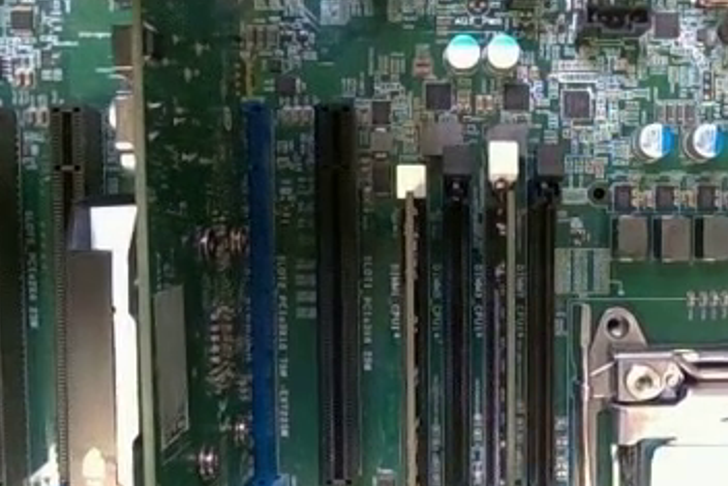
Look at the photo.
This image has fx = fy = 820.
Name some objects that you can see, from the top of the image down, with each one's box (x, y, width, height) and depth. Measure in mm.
- cylindrical capacitor: [484, 33, 37, 41]; 187 mm
- cylindrical capacitor: [445, 33, 37, 41]; 188 mm
- black expansion slot: [48, 108, 57, 378]; 189 mm
- cylindrical capacitor: [635, 122, 39, 41]; 192 mm
- cylindrical capacitor: [680, 124, 46, 37]; 192 mm

